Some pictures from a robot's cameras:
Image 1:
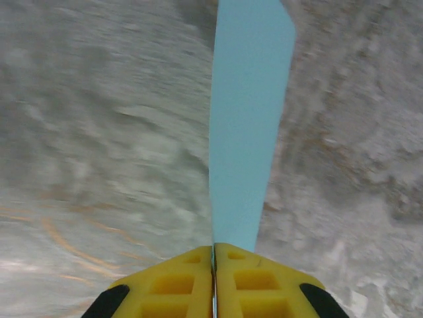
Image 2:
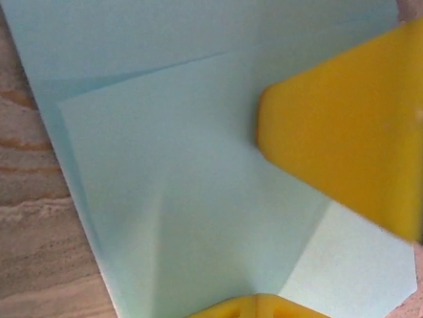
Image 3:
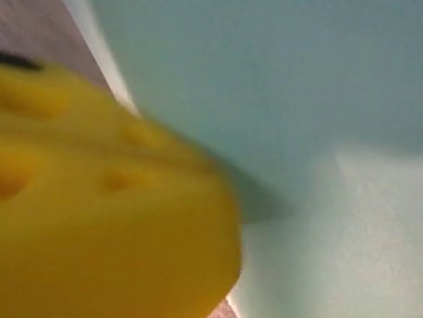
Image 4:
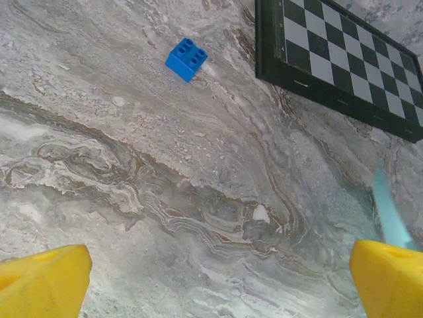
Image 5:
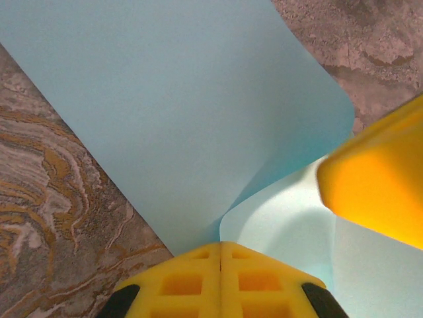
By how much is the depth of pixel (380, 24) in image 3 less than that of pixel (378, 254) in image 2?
55 millimeters
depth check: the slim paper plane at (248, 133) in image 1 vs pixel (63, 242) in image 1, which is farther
The slim paper plane at (248, 133) in image 1
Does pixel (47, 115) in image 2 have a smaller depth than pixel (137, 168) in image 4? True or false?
True
